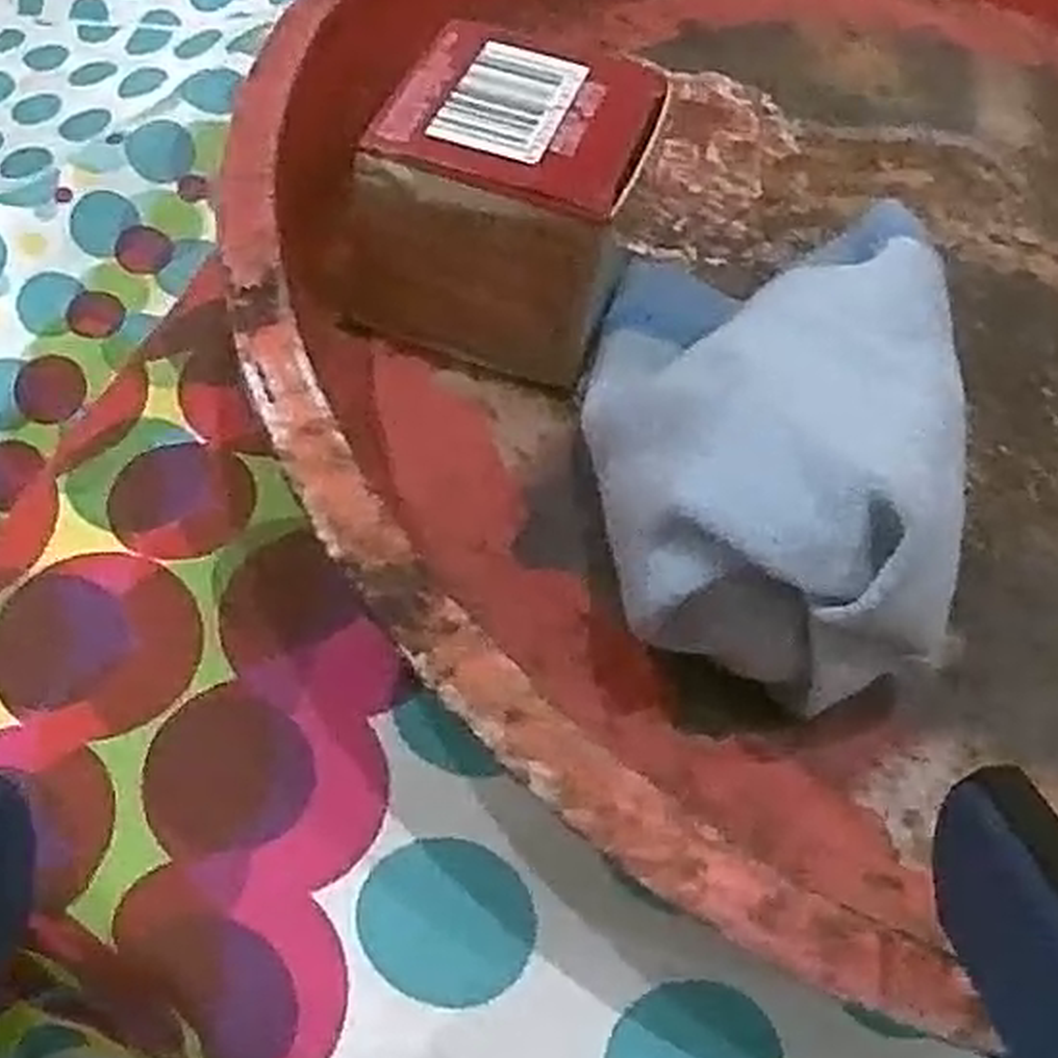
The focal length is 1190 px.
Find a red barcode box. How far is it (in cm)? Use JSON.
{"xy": [493, 172], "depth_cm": 18.4}
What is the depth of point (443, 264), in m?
0.199
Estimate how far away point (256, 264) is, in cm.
17.5
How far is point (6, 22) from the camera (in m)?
0.548
